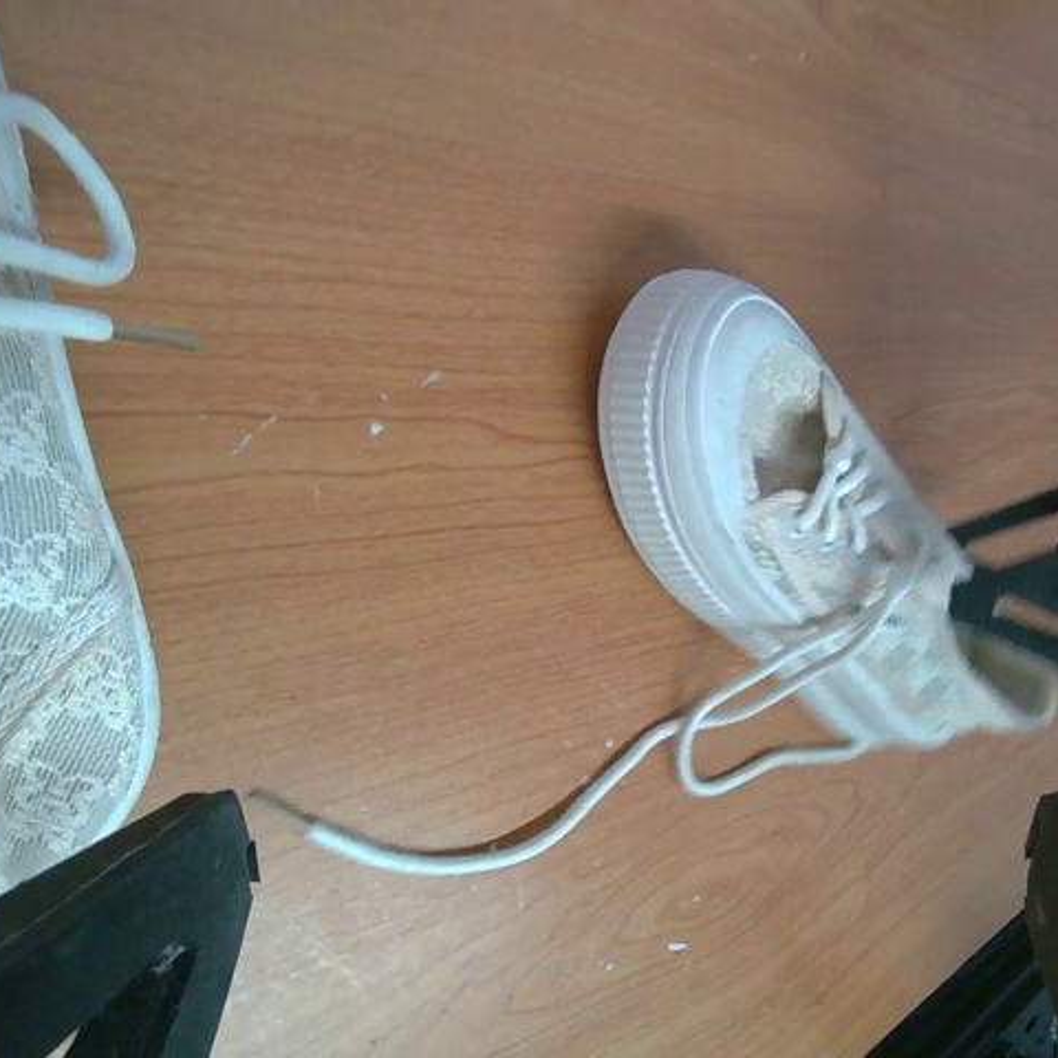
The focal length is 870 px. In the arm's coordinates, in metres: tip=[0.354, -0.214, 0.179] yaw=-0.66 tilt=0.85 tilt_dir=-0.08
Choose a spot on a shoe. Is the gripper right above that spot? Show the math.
Shoe: pixel (763, 501)
Spot straight below the gripper: (183, 666)
Offset right in the image ≈ 0.166 m
Offset up in the image ≈ 0.044 m
Image right, in the arm's axes = (cos(yaw), sin(yaw)) = (cos(-0.66), sin(-0.66)) = (0.790, -0.613)
Image up, in the arm's axes = (-sin(yaw), cos(yaw)) = (0.613, 0.790)
Move = offset right · image right + offset up · image up = 0.166 · (0.790, -0.613) + 0.044 · (0.613, 0.790) = (0.158, -0.067) m
New position = tip + move = (0.354, -0.214) + (0.158, -0.067) = (0.512, -0.281) m
Distance to move = √(0.158² + (-0.067)²) = 0.172 m
Lined up (within 0.02 m)? 0.172 ≥ 0.02, so no
